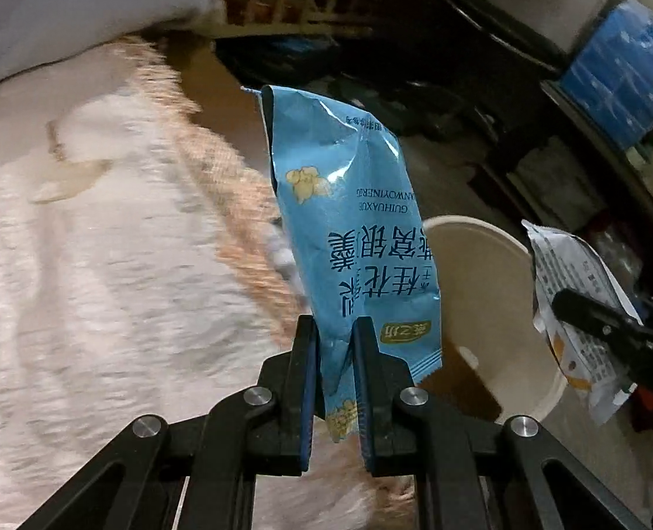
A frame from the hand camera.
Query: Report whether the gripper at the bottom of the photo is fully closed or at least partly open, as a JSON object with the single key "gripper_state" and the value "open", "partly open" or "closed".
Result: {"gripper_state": "partly open"}
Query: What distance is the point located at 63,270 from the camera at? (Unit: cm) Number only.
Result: 17.9
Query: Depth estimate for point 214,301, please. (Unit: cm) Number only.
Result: 19.2
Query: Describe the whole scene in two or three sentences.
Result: A black two-fingered gripper reaches in from the bottom of the view, with a shiny blue packet printed with Chinese characters between its fingertips. To the left is a large, worn whitish surface with a frayed tan edge, and to the right are a round cream-coloured tub and a white printed packet near another black gripper-like tip. The background is dark and cluttered, with a blue patterned item in the upper right corner.
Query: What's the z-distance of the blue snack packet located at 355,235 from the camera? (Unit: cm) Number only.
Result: 10.4
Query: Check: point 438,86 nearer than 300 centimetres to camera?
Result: yes
